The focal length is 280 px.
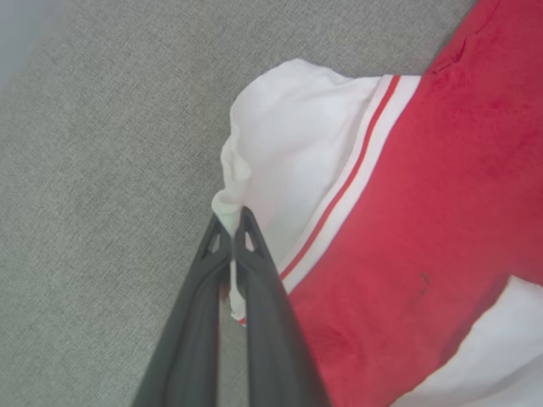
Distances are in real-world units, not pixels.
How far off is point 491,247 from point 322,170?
108 millimetres

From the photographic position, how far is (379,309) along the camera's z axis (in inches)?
6.50

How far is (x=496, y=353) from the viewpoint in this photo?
0.545ft

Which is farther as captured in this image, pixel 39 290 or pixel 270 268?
pixel 39 290

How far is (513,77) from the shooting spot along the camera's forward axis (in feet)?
0.546

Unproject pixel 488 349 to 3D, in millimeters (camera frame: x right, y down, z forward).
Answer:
(126, 85, 166)

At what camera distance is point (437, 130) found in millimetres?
165

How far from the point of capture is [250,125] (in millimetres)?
159

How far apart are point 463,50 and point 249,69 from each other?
0.418ft

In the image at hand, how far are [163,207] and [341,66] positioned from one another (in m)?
0.137

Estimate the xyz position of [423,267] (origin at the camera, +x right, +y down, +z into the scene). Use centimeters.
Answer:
(8.8, 3.6, 16.6)

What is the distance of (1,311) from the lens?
0.166 metres

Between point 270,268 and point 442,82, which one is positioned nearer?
point 270,268

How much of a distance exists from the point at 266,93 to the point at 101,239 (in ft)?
0.445

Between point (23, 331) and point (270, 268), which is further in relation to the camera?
point (23, 331)

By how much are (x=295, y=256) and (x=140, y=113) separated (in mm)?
130

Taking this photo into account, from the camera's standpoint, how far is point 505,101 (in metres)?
0.167

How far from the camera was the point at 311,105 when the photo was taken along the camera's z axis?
0.530 ft

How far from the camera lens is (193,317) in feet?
0.207

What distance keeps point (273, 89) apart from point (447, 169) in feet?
0.365

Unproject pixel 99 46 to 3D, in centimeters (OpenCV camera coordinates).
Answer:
(-11.4, -10.6, 16.9)
